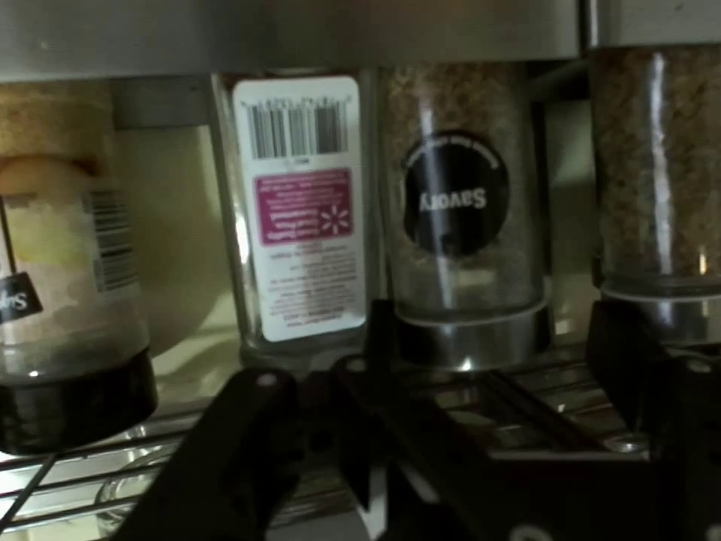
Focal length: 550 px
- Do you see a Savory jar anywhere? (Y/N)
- Y
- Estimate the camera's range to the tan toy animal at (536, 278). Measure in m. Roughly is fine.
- not visible
